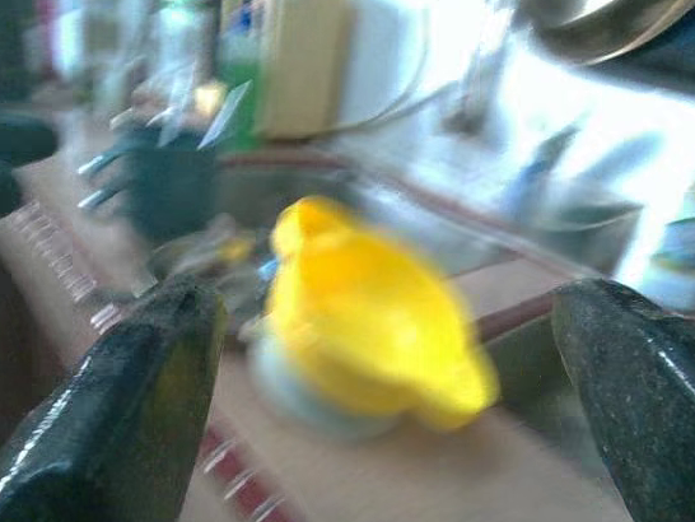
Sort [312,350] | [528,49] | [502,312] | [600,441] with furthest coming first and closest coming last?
1. [528,49]
2. [502,312]
3. [312,350]
4. [600,441]

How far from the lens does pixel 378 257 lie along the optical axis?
311 millimetres

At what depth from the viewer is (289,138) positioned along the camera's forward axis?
90.4 cm

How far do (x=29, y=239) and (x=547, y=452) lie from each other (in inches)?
17.49

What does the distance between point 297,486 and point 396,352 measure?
0.091m

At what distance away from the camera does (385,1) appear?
0.862 m

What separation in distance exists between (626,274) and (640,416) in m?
0.536

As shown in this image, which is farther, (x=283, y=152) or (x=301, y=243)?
(x=283, y=152)

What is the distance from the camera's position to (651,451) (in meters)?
0.070

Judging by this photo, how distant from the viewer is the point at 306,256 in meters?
0.275

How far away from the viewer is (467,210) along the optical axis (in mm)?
761

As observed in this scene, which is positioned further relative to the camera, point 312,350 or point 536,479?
point 536,479

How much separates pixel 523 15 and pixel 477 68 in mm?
100

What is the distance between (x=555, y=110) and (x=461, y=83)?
0.525 feet

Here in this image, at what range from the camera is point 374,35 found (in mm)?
885

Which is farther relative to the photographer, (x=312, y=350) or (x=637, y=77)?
(x=637, y=77)

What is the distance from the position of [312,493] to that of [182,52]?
3.372 feet

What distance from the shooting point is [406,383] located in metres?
0.231

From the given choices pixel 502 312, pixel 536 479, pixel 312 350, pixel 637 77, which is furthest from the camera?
pixel 637 77

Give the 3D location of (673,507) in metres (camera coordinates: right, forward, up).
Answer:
(0.043, 0.066, -0.032)

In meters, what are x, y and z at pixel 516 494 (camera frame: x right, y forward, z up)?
(0.086, 0.257, -0.119)

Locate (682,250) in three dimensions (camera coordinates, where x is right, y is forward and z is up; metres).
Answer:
(0.338, 0.506, 0.011)

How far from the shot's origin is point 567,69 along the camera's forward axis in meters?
0.652
